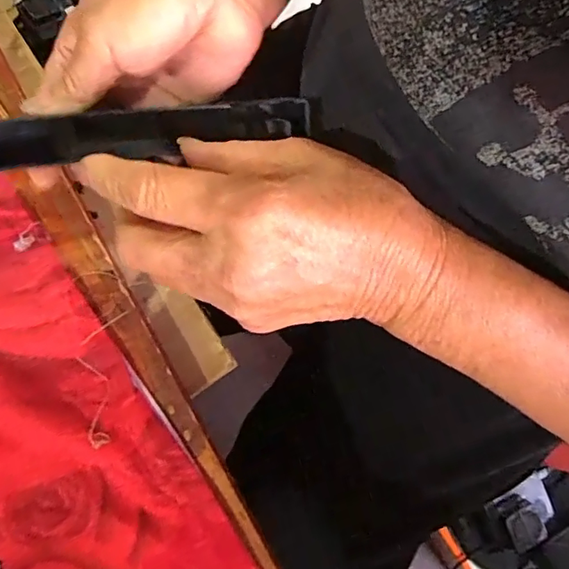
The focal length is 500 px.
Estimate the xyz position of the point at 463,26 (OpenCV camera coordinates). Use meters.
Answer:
(0.064, -0.092, 0.171)

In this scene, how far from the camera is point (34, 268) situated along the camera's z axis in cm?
30.3

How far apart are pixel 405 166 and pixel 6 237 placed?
0.778 ft

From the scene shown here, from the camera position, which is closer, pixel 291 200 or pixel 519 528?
pixel 291 200

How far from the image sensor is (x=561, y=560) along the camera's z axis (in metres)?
0.587

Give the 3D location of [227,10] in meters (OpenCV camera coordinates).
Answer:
(-0.027, -0.127, 0.222)

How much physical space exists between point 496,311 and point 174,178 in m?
0.136

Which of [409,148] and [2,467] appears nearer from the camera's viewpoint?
[409,148]

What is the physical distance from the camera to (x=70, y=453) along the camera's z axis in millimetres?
285

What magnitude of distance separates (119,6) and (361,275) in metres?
0.156

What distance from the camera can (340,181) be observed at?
198 millimetres

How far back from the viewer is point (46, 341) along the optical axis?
29.6cm

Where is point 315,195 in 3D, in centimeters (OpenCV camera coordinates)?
(1.2, -3.4, 18.9)

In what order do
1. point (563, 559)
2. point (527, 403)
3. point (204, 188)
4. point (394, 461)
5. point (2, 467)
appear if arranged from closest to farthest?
point (204, 188)
point (527, 403)
point (2, 467)
point (394, 461)
point (563, 559)

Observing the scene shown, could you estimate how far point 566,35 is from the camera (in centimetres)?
15.4

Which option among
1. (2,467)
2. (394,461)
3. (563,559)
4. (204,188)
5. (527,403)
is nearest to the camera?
(204,188)

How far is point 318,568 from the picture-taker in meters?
0.371

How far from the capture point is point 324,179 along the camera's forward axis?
0.196 m

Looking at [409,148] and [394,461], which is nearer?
[409,148]

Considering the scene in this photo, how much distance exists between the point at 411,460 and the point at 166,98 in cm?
28.9

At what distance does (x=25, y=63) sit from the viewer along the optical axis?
1.126 ft

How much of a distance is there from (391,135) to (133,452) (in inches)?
8.49

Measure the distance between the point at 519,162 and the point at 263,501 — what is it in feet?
0.955
